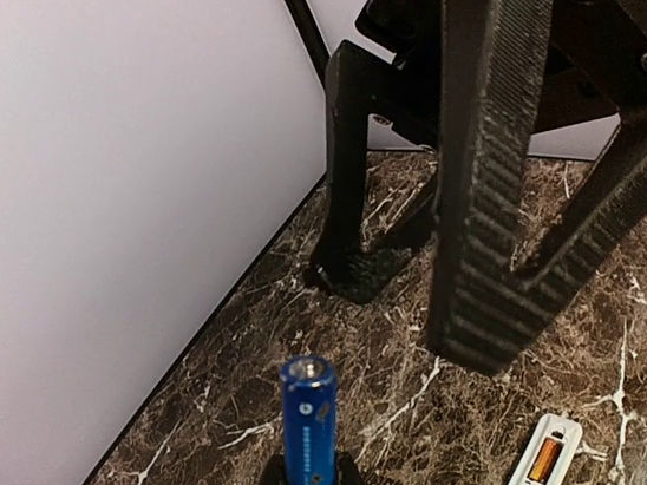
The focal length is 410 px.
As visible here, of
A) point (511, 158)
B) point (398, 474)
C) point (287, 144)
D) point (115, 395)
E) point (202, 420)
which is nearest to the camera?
point (511, 158)

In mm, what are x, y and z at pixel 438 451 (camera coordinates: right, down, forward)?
(123, 216, 374)

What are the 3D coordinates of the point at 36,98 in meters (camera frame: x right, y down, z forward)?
(-0.373, -0.193, 0.414)

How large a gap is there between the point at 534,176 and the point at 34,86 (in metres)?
0.767

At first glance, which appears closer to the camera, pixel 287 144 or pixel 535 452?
pixel 535 452

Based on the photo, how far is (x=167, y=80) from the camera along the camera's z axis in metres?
0.569

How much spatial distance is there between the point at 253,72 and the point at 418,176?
36.2 centimetres

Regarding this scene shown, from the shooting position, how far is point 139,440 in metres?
0.510

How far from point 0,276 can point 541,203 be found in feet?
2.559

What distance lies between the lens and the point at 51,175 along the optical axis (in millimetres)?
449

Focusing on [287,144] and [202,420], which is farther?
[287,144]

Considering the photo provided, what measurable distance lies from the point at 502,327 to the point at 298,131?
80.0 centimetres

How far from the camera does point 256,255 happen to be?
76.1cm

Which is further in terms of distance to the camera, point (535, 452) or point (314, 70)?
point (314, 70)

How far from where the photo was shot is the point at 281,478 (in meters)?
0.076

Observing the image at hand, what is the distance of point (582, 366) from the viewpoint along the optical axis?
1.220 ft

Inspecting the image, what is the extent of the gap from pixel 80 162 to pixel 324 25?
566mm

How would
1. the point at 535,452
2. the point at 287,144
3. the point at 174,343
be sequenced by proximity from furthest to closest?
the point at 287,144 → the point at 174,343 → the point at 535,452

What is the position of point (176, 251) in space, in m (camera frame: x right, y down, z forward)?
(-0.236, 0.014, 0.624)

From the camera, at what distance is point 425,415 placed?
16.10 inches

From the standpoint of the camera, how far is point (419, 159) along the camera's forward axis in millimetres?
774

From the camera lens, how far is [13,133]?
0.398m

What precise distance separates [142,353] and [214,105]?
1.406ft
